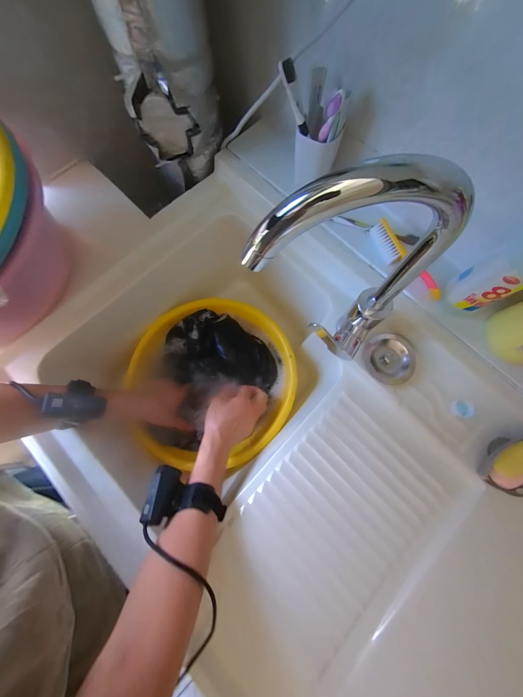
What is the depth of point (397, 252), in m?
0.403
